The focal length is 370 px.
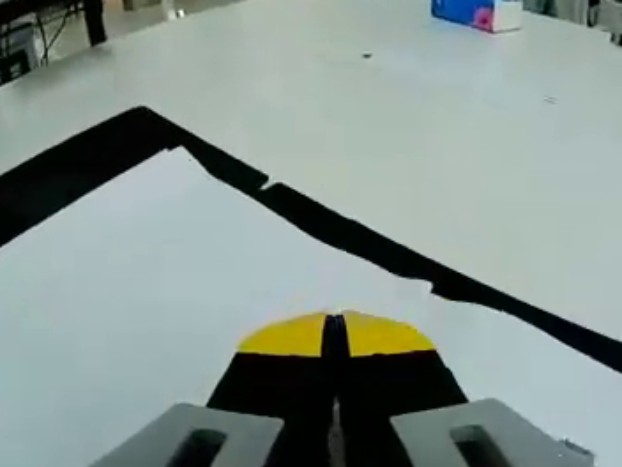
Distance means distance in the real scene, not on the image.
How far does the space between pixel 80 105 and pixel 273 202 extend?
28.1 centimetres

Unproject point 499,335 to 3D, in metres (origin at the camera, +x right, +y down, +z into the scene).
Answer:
(0.069, 0.041, 0.124)

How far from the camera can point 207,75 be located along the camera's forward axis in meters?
0.35

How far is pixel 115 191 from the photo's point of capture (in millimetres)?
204

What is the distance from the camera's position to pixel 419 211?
0.594 feet

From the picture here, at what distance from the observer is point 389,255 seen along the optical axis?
0.16m

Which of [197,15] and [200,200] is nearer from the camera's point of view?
[200,200]

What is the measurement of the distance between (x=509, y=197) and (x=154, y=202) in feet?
0.64

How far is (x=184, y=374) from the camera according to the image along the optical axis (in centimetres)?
12.1

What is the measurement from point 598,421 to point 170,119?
0.32m

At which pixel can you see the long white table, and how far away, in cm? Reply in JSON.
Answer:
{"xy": [564, 140], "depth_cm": 22.2}

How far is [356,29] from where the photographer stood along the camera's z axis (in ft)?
1.54

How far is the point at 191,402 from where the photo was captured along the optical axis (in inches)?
4.44

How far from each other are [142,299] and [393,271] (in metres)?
0.11

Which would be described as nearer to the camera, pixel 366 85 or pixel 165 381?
pixel 165 381

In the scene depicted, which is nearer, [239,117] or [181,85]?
[239,117]

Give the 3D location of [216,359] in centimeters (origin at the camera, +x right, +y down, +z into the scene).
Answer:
(-3.4, 4.6, 12.6)

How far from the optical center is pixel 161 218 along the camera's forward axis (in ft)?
0.60
